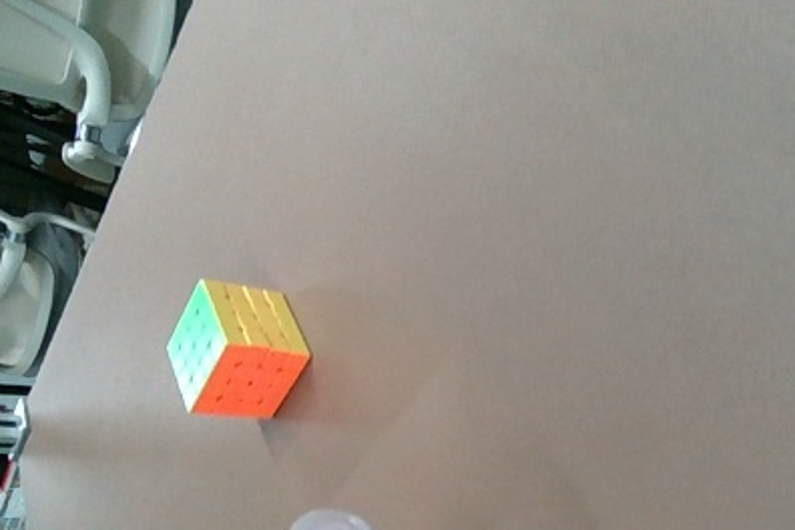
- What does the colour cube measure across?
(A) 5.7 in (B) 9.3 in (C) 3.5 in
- C
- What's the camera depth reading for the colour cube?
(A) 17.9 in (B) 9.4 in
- A
